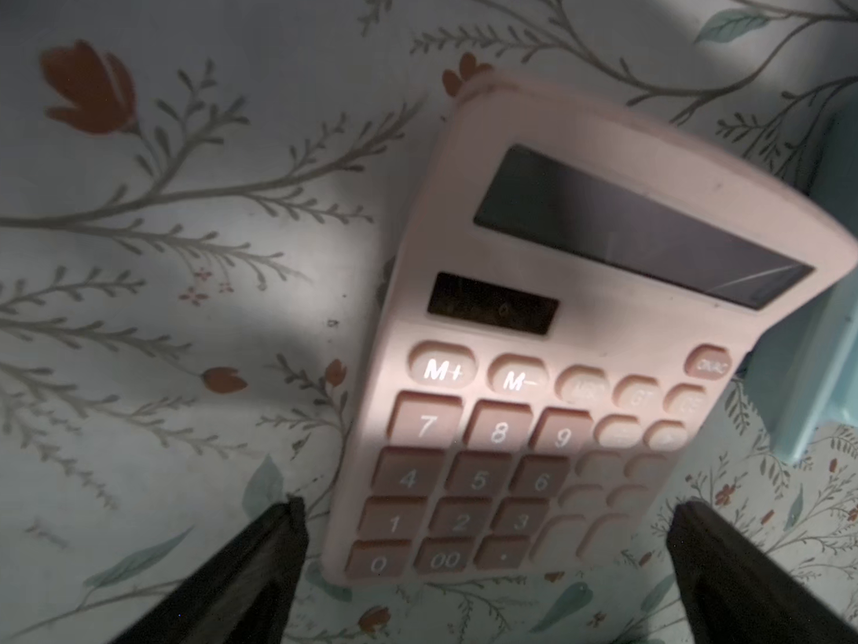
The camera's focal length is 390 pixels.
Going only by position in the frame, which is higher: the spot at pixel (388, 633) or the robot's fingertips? The robot's fingertips.
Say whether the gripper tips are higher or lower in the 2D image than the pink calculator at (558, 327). Lower.
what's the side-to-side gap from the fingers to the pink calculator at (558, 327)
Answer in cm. 2.0 cm right.
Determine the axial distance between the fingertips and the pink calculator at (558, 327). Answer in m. ~0.025 m.
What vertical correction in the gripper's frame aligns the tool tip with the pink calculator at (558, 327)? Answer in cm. 3.7 cm up.
